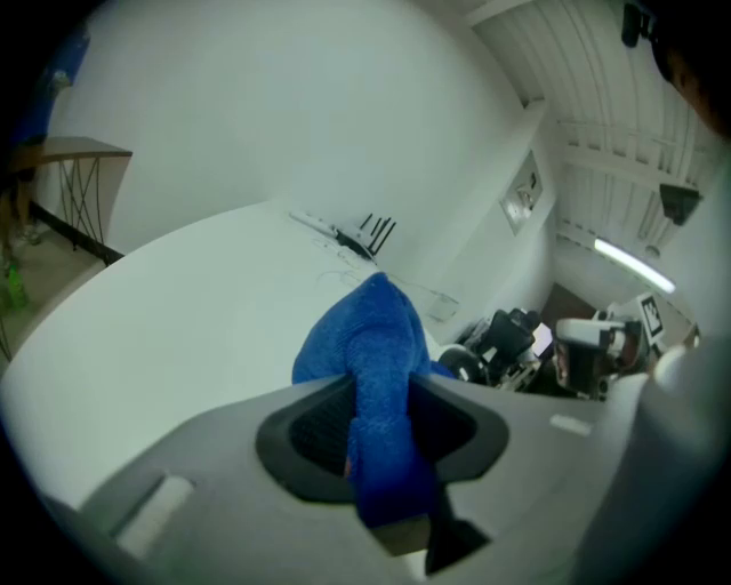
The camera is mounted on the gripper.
Is the distance from the camera to pixel (390, 151) greater than the distance to pixel (415, 210)? (yes/no)
no
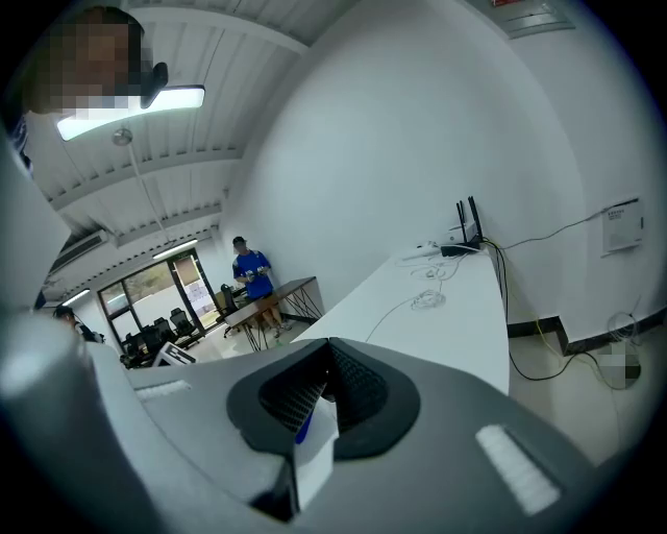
Is the distance from the camera to pixel (341, 317) greater than the distance to pixel (336, 252)? (yes/no)
no
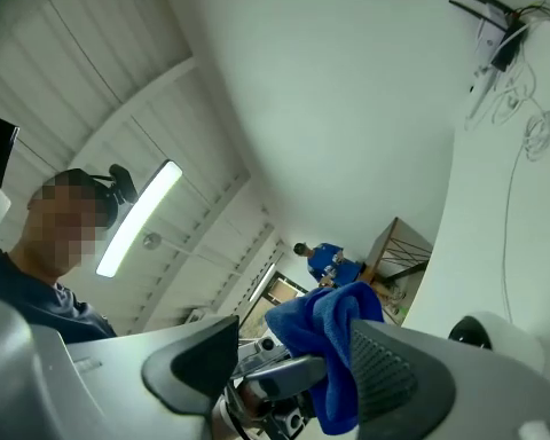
Is the distance from the camera to pixel (205, 243) greater than the distance to pixel (445, 267)? (yes/no)
yes
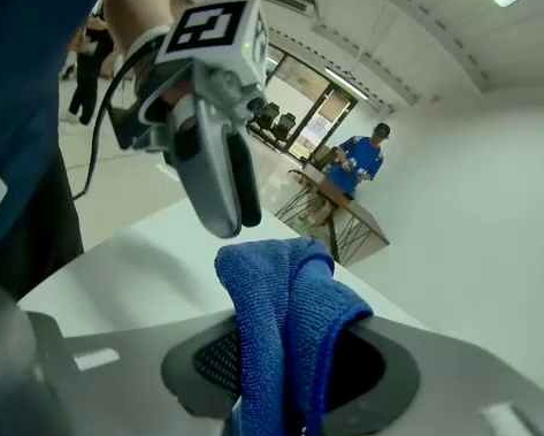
Is the distance from the camera to pixel (383, 273) greater than the distance to pixel (308, 115)? (yes/no)
no
